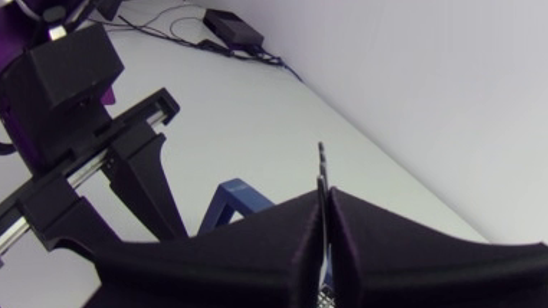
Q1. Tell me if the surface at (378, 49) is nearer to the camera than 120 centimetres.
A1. Yep.

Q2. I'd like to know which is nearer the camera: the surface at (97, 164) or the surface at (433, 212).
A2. The surface at (97, 164).

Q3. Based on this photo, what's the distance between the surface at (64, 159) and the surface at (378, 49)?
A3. 75.8 centimetres.

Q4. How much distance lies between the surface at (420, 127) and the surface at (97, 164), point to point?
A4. 69.0 centimetres.

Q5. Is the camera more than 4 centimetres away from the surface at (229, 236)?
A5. Yep.

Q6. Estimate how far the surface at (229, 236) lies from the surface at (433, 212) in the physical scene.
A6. 66.2 centimetres.

